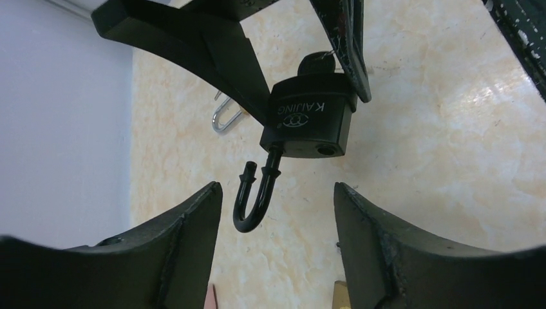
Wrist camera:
the black padlock at (311, 107) offset from the jaw tips along pointing direction: 4 centimetres
the black padlock at (311, 107) L-R distance from jaws: Right: 2 centimetres
